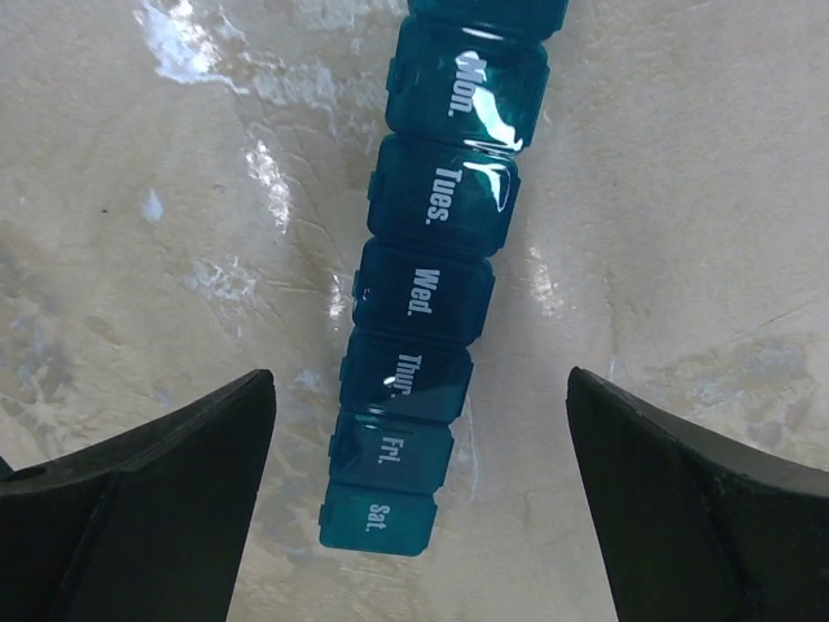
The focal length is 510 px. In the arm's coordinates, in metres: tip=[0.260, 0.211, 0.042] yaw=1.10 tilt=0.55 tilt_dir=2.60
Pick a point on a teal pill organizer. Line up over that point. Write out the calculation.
Teal pill organizer: pixel (417, 292)
Spot straight below the gripper: (418, 366)
Gap right in the picture ≈ 0.000 m
Gap up in the picture ≈ 0.024 m
Picture right, in the arm's axes = (cos(yaw), sin(yaw)) = (cos(1.10), sin(1.10)) = (0.454, 0.891)
Picture up, in the arm's axes = (-sin(yaw), cos(yaw)) = (-0.891, 0.454)
Move = gap right * picture right + gap up * picture up = 0.000 * (0.454, 0.891) + 0.024 * (-0.891, 0.454) = (-0.021, 0.011) m
Target = tip + move = (0.260, 0.211) + (-0.021, 0.011) = (0.239, 0.222) m
Length of the move = sqrt((-0.021)^2 + 0.011^2) = 0.024 m
Already lined up (within 0.02 m)? 0.024 >= 0.02, so no
